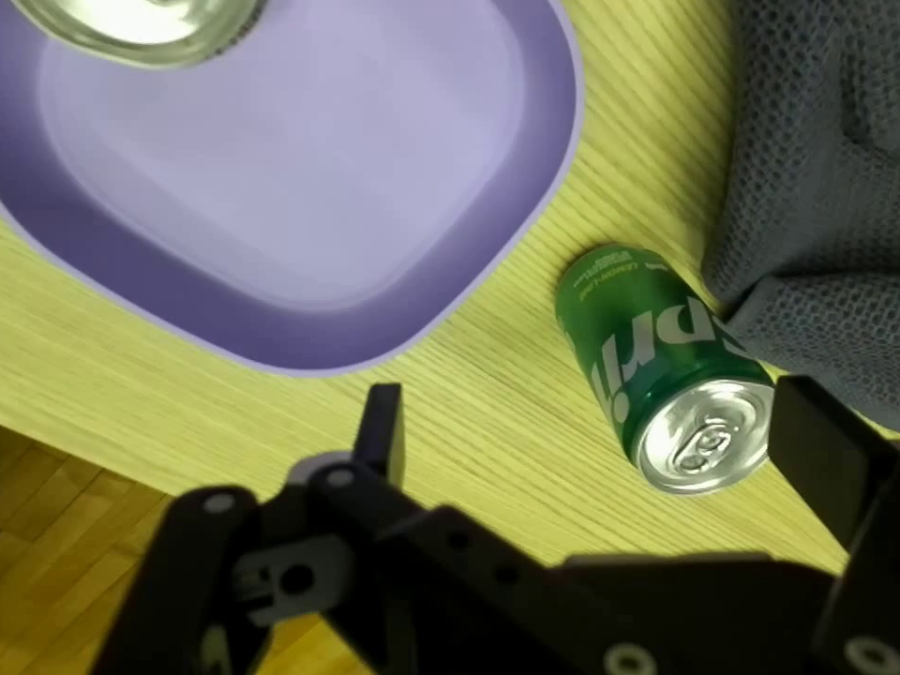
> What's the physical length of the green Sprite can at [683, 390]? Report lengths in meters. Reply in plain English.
0.113 meters or so.
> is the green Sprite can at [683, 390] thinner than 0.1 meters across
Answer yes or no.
Yes.
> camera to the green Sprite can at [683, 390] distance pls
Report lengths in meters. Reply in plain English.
I'd estimate 0.239 meters.
